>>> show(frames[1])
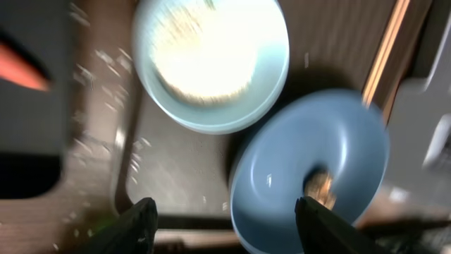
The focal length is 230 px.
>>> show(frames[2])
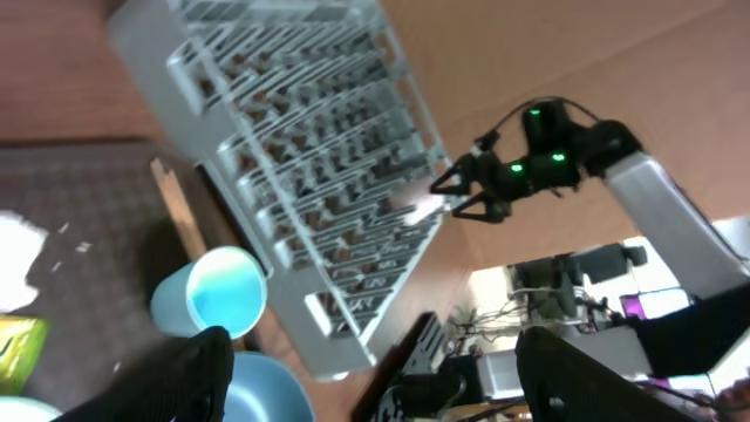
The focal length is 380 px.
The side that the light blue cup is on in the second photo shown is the left.
